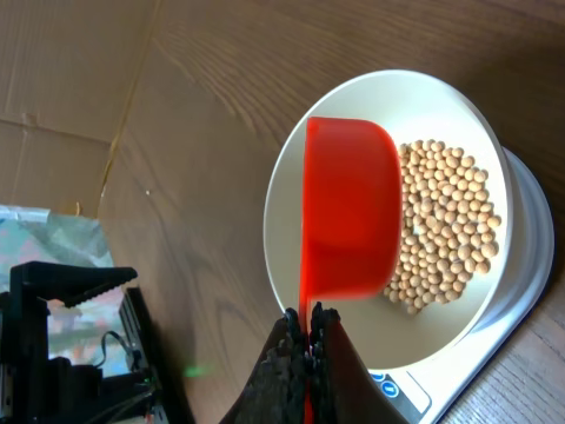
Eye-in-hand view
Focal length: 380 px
Operator: which is nearer, the scoop located at (351, 166) or the scale located at (421, 388)
Robot: scoop
Operator: Report the longest visible dimension of the scoop located at (351, 166). Answer in cm.
Robot: 5.0
Operator: What's the camera depth reading for the bowl located at (400, 99) (cm)?
Robot: 23.0
Operator: Not the pixel distance, the real one: how far is the bowl located at (400, 99) from the scoop located at (351, 166) (cm)?
Robot: 15.0
